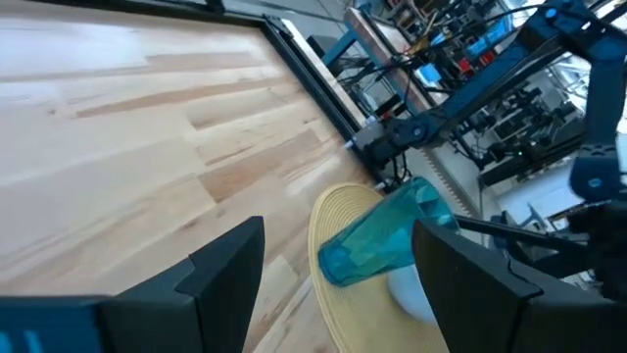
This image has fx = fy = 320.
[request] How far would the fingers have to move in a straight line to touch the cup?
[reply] approximately 26.0cm
